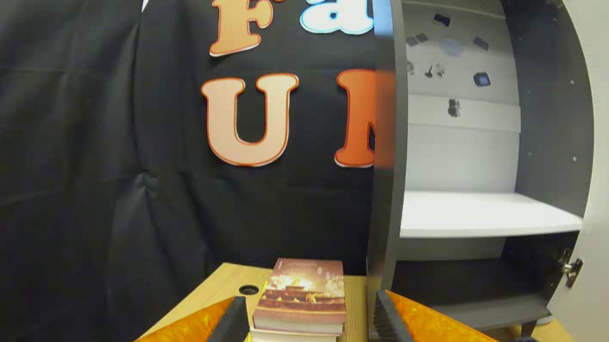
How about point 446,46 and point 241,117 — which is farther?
point 241,117

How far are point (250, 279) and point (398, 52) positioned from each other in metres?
0.797

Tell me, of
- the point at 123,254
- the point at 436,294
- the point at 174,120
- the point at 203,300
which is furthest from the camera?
the point at 174,120

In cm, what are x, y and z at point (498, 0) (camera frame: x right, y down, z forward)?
(54.8, -55.6, 48.5)

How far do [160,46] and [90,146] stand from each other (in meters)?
0.495

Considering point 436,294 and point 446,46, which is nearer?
point 436,294

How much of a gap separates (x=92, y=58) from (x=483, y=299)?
1.268 m

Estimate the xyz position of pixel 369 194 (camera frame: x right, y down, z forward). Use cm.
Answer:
(19.3, 7.8, 79.9)

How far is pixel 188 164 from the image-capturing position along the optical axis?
93.3 cm

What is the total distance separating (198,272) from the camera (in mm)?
1003

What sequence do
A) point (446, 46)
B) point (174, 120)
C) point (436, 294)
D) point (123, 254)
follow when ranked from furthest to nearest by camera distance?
point (174, 120) → point (123, 254) → point (446, 46) → point (436, 294)

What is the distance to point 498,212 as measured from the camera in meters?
0.377

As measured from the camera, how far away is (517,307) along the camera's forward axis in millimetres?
334

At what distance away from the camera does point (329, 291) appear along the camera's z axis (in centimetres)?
51.2

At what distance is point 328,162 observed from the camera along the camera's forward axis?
81.3 cm

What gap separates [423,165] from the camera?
0.585 meters

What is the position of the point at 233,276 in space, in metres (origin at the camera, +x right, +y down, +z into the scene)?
(-0.229, 0.383, 0.806)

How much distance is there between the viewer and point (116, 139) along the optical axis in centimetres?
76.5

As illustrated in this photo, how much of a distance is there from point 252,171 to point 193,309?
0.508m

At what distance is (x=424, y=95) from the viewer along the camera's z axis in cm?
57.2

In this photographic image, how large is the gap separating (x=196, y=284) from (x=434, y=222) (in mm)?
1022

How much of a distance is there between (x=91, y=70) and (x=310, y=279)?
0.952 m

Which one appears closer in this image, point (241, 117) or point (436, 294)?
point (436, 294)
